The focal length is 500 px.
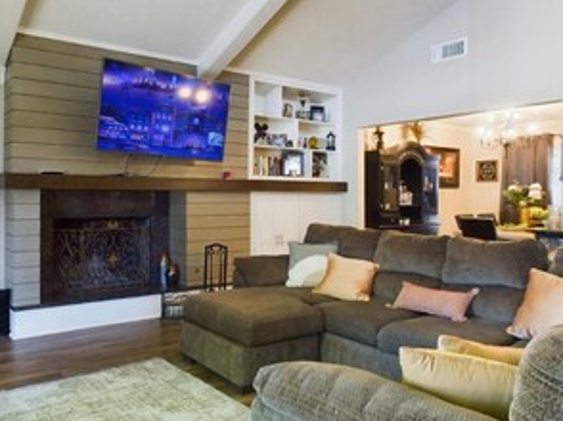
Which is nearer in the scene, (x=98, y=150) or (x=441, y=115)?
(x=98, y=150)

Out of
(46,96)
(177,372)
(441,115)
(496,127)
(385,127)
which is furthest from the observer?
(496,127)

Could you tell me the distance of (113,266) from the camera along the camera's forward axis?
488cm

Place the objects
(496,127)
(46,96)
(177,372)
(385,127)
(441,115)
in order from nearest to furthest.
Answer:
(177,372), (46,96), (441,115), (385,127), (496,127)

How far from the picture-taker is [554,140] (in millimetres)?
8490

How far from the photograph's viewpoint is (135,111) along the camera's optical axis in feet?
14.1

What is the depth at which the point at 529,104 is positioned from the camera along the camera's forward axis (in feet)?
16.1

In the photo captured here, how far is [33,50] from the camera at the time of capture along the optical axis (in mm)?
3981

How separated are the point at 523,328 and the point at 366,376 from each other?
176 centimetres

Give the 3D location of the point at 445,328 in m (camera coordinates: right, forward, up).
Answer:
(0.89, 2.99, -0.65)

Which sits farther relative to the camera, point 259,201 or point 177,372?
point 259,201

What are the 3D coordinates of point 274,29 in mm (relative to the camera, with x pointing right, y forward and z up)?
(-94, 4940, 1817)

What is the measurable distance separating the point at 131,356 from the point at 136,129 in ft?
6.35

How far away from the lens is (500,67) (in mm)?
5025

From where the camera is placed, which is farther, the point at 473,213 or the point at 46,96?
the point at 473,213

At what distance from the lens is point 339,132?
21.2ft

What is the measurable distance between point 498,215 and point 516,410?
28.5ft

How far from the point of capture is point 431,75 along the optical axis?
5545mm

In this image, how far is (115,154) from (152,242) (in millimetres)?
1046

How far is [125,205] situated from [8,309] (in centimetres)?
140

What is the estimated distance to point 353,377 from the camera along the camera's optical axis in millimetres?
1449

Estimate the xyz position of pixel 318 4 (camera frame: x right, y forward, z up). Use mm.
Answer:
(330, 4788, 1988)

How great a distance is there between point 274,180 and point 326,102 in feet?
4.82
